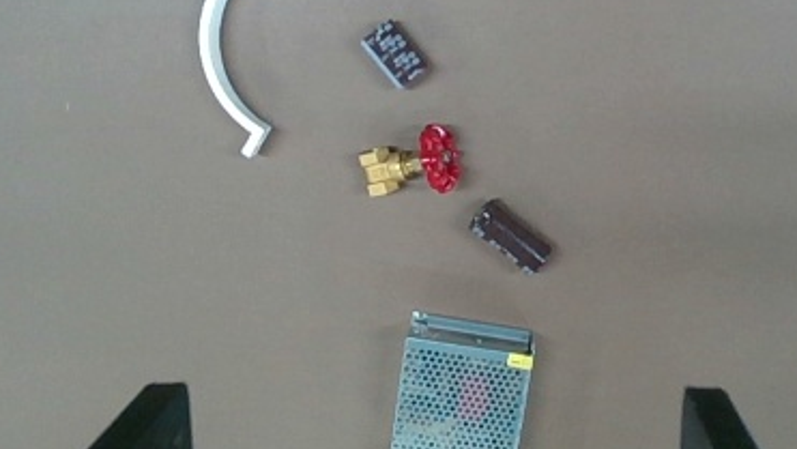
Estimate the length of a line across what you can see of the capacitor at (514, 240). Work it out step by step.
Actual size: about 6.8 cm
Edges: (477, 209), (545, 266)
Size in the image = sqrt((545 - 477)^2 + (266 - 209)^2) = 89 px
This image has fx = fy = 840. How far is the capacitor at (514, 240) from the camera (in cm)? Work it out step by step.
Distance = focal length * actual size / size in the image = 840 * 6.8 / 89 = 64.2 cm
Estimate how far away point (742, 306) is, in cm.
66.3
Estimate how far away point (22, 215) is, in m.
0.673
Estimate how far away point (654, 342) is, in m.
0.669
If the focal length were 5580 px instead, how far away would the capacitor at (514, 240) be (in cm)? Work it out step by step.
Distance = focal length * actual size / size in the image = 5580 * 6.8 / 89 = 426.3 cm
